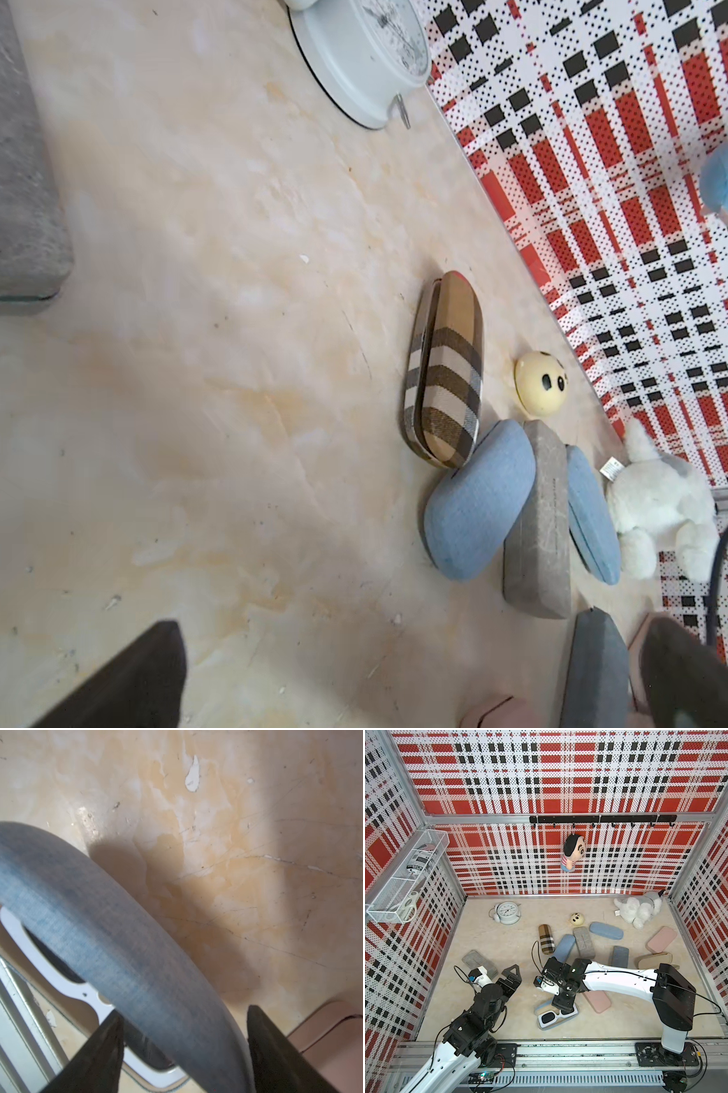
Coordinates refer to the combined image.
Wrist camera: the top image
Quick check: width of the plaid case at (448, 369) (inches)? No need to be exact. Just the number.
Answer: 2
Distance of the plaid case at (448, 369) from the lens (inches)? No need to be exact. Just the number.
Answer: 13
